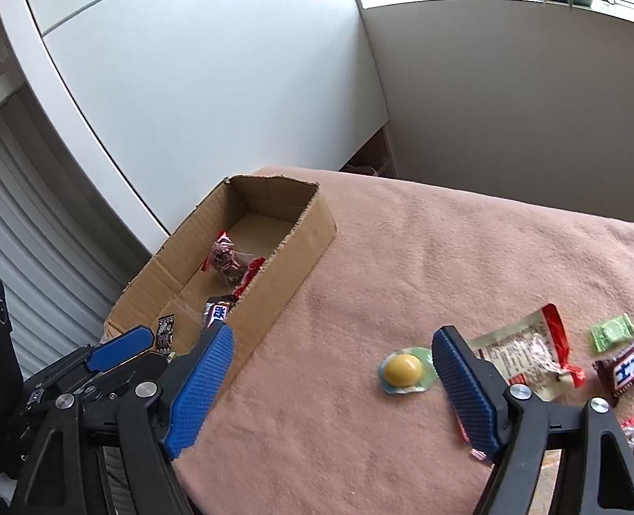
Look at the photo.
**Range to pixel (x=509, y=133)? Answer in centimetres.**
In this image, the depth of pixel (x=509, y=133) is roughly 55.0 centimeters.

**quick check: pixel (x=507, y=53) or pixel (x=154, y=315) closer to cam?**
Of pixel (x=507, y=53) and pixel (x=154, y=315), the one in front from the camera's view is pixel (x=154, y=315).

**Would you say pixel (x=566, y=144) or pixel (x=249, y=444) is farther from the camera?**
For pixel (x=566, y=144) versus pixel (x=249, y=444), the deeper object is pixel (x=566, y=144).

**Tell me the distance between the camera and pixel (x=131, y=162). Answer in centimetres.**
Seen from the camera, pixel (x=131, y=162) lies at a depth of 34.0 centimeters.

**Compute the depth of pixel (x=348, y=35) in camera coordinates. Answer in centimetres.**
Pixel (x=348, y=35) is at a depth of 54.8 centimeters.

**what is distance between pixel (x=507, y=53) and pixel (x=566, y=144)
Answer in centimetres.**
The direct distance between pixel (x=507, y=53) and pixel (x=566, y=144) works out to 23.1 centimeters.

